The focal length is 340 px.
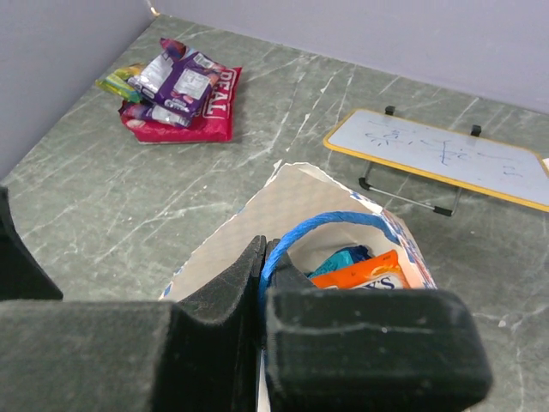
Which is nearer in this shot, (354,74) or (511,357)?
(511,357)

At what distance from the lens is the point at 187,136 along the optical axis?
628mm

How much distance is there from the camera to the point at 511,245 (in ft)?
1.626

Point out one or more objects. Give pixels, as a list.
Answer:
- blue cord handle (316, 222)

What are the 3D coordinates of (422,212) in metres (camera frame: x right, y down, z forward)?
(0.226, 0.014, 0.536)

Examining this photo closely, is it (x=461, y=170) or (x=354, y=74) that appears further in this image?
(x=354, y=74)

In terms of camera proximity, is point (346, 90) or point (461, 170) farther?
point (346, 90)

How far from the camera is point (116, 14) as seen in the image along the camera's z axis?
0.793 meters

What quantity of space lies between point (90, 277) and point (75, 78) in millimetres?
483

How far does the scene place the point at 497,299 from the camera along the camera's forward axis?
0.466 metres

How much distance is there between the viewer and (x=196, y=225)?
57.4cm

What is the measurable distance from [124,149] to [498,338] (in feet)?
2.310

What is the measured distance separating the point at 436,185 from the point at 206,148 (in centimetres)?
41.6

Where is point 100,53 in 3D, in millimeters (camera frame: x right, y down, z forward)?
(-429, -357, 795)

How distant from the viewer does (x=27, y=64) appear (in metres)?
0.668

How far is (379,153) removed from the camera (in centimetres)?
44.2

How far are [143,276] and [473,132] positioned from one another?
59.3cm

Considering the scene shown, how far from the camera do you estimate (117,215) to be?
1.975ft
